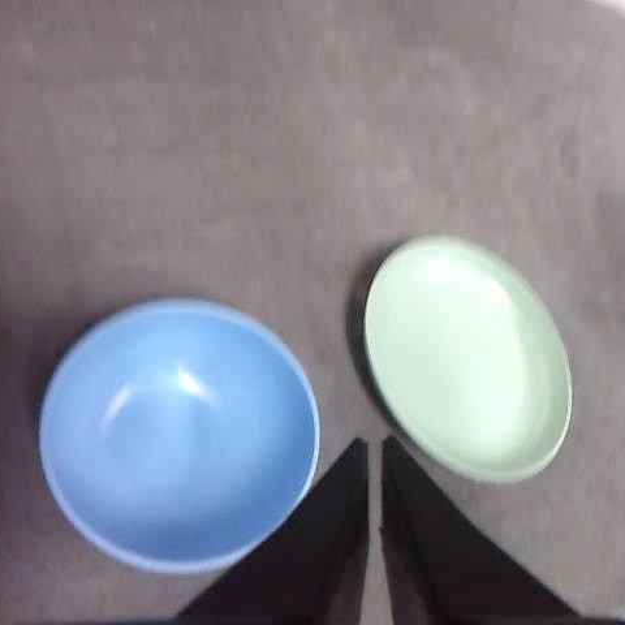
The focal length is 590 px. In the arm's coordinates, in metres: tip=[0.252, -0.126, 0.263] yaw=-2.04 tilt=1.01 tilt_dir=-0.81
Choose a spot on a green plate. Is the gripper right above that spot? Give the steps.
Green plate: pixel (465, 348)
Going straight down, the gripper lands at: (154, 598)
Gap right in the picture ≈ 0.205 m
Gap up in the picture ≈ 0.193 m
Picture right, in the arm's axes = (cos(yaw), sin(yaw)) = (cos(-2.04), sin(-2.04)) = (-0.452, -0.892)
Picture up, in the arm's axes = (-sin(yaw), cos(yaw)) = (0.892, -0.452)
Move = gap right * picture right + gap up * picture up = 0.205 * (-0.452, -0.892) + 0.193 * (0.892, -0.452) = (0.079, -0.270) m
Target = tip + move = (0.252, -0.126) + (0.079, -0.270) = (0.331, -0.396) m
Distance to move = sqrt(0.079^2 + (-0.270)^2) = 0.281 m
Lined up (within 0.02 m)? 0.281 >= 0.02, so no
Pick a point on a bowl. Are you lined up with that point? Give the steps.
Bowl: pixel (179, 429)
Going straight down, the gripper lands at: (154, 598)
Gap right in the picture ≈ -0.005 m, after correcting for the viewing angle (in raw pixels, the point is right of the landing spot)
Gap up in the picture ≈ 0.089 m
Picture right, in the arm's axes = (cos(yaw), sin(yaw)) = (cos(-2.04), sin(-2.04)) = (-0.452, -0.892)
Picture up, in the arm's axes = (-sin(yaw), cos(yaw)) = (0.892, -0.452)
Move = gap right * picture right + gap up * picture up = -0.005 * (-0.452, -0.892) + 0.089 * (0.892, -0.452) = (0.082, -0.036) m
Target = tip + move = (0.252, -0.126) + (0.082, -0.036) = (0.334, -0.162) m
Distance to move = sqrt(0.082^2 + (-0.036)^2) = 0.090 m
Lined up (within 0.02 m)? 0.090 >= 0.02, so no
